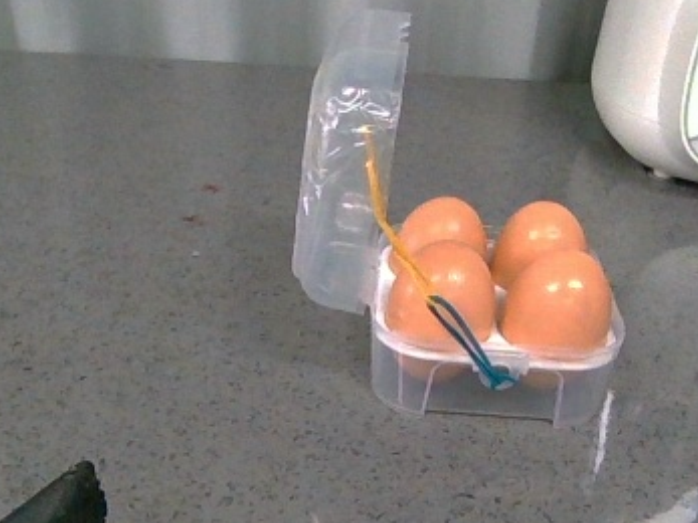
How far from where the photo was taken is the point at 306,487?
0.928 feet

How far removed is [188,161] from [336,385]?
0.27 m

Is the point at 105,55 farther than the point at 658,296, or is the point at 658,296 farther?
the point at 105,55

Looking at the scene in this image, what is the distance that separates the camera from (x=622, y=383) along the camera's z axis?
0.35 meters

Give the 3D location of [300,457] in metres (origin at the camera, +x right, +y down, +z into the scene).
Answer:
(-0.018, 0.074, 0.297)

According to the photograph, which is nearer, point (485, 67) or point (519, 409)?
point (519, 409)

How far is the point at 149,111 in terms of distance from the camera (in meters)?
0.66

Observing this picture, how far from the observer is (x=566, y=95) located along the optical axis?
754 millimetres

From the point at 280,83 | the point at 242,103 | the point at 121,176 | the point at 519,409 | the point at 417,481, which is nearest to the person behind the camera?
the point at 417,481

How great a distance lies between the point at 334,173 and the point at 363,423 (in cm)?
9.8

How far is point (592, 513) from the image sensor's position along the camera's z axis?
0.28 m

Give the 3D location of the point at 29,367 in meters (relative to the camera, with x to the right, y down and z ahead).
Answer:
(-0.136, 0.045, 0.341)

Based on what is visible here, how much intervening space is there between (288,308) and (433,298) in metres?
0.11

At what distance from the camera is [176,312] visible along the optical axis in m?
0.38

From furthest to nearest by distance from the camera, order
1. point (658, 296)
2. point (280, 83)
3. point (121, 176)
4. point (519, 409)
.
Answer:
point (280, 83) > point (121, 176) > point (658, 296) > point (519, 409)

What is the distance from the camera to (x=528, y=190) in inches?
21.25

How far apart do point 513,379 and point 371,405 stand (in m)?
0.06

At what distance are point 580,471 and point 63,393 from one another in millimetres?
208

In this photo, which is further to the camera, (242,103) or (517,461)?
(242,103)

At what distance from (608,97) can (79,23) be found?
1.604ft

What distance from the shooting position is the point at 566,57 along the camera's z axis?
0.75 metres

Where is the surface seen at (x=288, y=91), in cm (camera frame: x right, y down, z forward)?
(-5.3, -15.0, 72.7)

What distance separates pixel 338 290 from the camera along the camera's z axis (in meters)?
0.32
